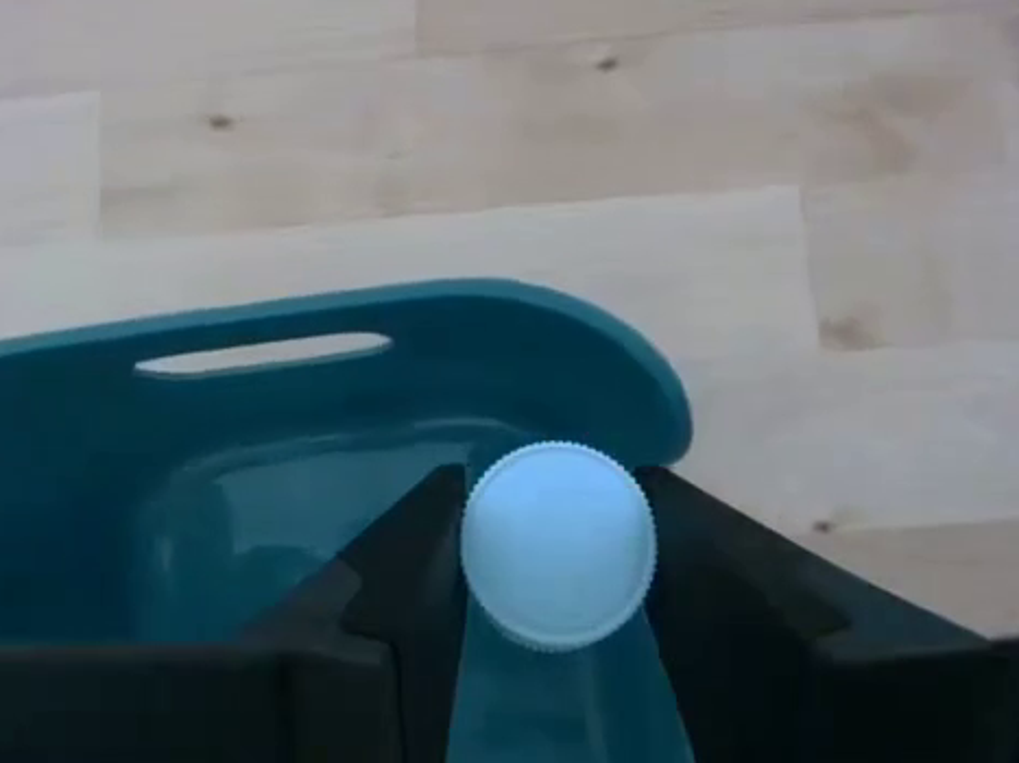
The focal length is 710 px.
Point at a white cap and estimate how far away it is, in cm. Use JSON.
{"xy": [559, 546], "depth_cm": 9.3}
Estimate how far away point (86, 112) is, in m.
0.200
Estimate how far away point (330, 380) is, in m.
0.152
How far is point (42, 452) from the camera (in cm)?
14.0
